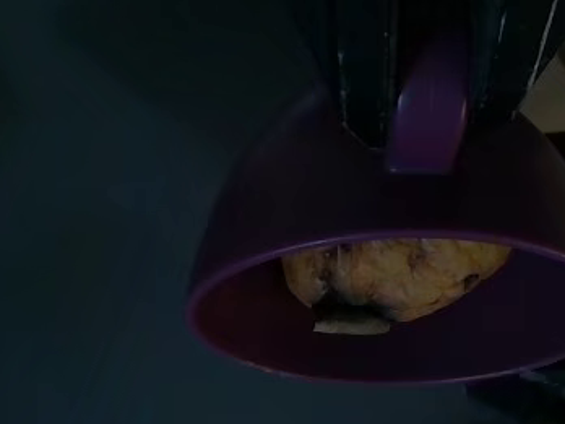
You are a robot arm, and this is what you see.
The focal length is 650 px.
Compared with pixel [508, 307], pixel [30, 376] is farther from the lens by 0.276 m.
Pixel [33, 332] and the bowl located at [405, 283] are 0.375 m apart.
The distance between the lens and the bowl located at [405, 283] is 0.150 m.
Comparing how far pixel [125, 119] and pixel [33, 332] are from the camera, the farther is pixel [125, 119].
Pixel [31, 340] appears at a camera distance of 0.458 m.
The camera is separated from pixel [552, 320] by 0.156 m.
The camera sees pixel [70, 408] at a depth of 0.425 m.
